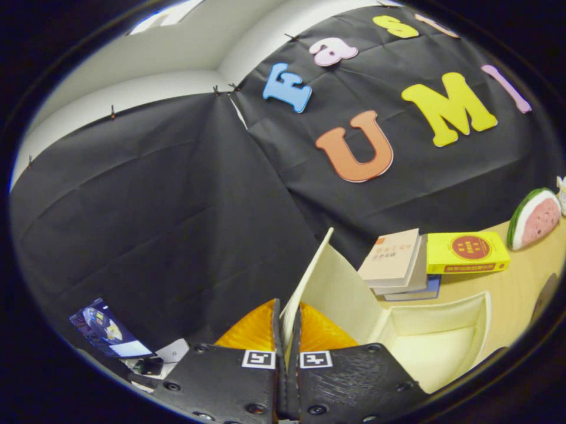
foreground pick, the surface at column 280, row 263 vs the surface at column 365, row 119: the surface at column 365, row 119
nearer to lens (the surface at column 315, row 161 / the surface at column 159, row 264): the surface at column 159, row 264
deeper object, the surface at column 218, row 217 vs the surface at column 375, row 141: the surface at column 218, row 217
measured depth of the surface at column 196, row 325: 67.3cm
